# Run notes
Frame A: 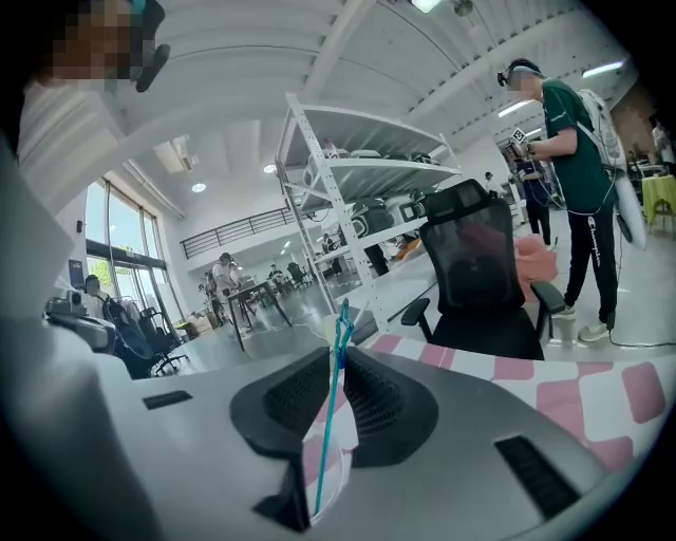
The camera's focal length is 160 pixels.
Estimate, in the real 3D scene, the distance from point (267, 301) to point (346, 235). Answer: about 482.4 cm
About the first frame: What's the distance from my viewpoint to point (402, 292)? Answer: about 91.8 cm
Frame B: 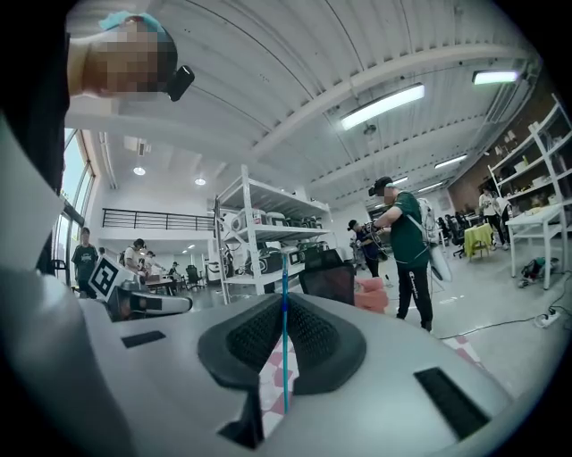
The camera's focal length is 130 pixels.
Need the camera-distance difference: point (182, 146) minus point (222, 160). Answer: about -48.7 cm
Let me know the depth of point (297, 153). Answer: about 235.1 cm
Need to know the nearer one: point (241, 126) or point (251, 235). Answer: point (251, 235)
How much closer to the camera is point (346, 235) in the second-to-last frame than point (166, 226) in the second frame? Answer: 443.4 cm
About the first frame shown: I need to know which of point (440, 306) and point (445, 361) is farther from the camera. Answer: point (440, 306)
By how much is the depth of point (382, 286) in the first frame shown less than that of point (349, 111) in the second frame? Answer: 27.8 cm
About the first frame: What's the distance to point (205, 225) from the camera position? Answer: about 541.1 cm
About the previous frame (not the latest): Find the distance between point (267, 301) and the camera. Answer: about 480.2 cm
